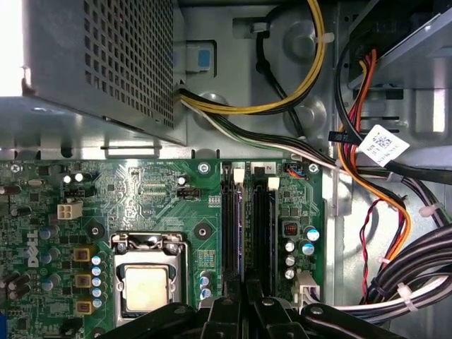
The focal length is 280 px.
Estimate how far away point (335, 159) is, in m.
0.19
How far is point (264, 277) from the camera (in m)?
0.18
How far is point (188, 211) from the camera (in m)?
0.19
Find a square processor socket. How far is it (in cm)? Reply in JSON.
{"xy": [146, 282], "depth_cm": 18.6}
